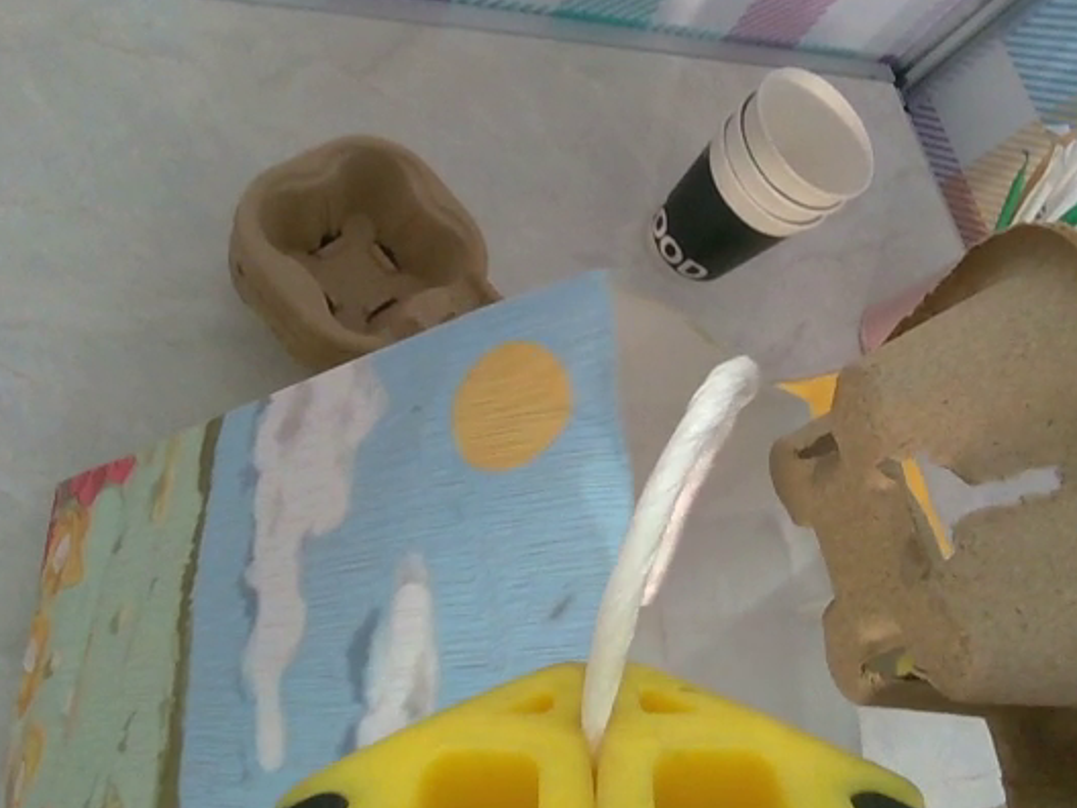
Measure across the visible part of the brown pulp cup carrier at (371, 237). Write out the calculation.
Physical span ≈ 11.4 cm
Edges: (240, 292), (459, 202)
Span in pixels = √((459 - 240)² + (292 - 202)²) = 237 px
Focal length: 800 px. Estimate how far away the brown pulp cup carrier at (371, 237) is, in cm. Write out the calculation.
Distance from the camera = focal length × physical span / span in pixels = 800 × 11.4 / 237 = 38.5 cm
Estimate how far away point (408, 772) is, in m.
0.066
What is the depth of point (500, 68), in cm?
56.2
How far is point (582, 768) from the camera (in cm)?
6.7
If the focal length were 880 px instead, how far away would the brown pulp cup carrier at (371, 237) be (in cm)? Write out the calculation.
Distance from the camera = focal length × physical span / span in pixels = 880 × 11.4 / 237 = 42.3 cm
